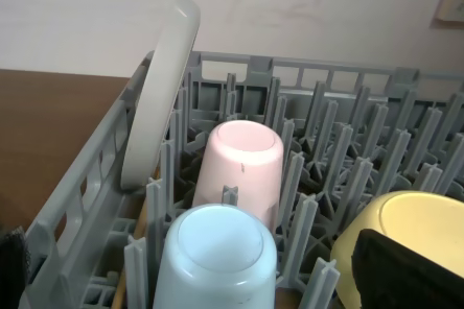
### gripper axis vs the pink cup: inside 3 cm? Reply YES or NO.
NO

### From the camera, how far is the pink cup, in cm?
23.9 cm

